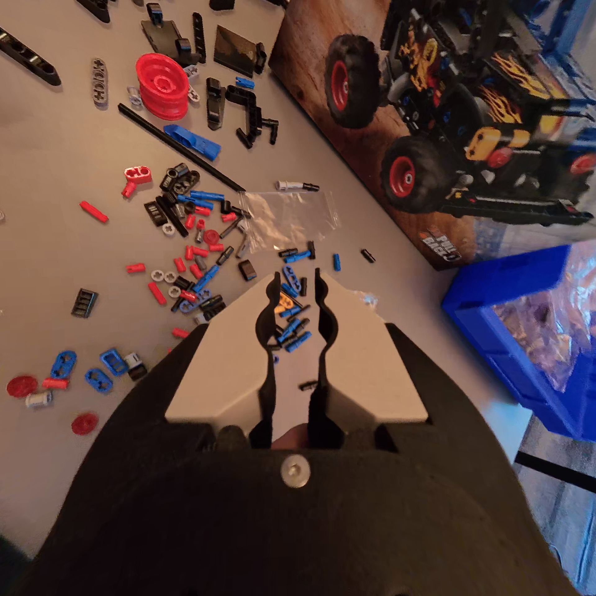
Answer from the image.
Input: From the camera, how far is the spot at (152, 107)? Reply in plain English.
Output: I'd say 17.3cm.
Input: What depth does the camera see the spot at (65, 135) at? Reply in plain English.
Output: Roughly 15.5cm from the viewpoint.
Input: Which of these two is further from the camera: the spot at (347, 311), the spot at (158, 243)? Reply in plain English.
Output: The spot at (158, 243) is deeper.
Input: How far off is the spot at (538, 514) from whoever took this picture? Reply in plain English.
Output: The camera is 144.0cm from the spot at (538, 514).
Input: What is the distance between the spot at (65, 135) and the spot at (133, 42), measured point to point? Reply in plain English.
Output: Best guess: 8.9cm.
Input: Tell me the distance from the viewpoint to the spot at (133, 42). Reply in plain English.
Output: Around 17.8cm.
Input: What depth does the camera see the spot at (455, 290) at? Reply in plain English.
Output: Around 27.4cm.
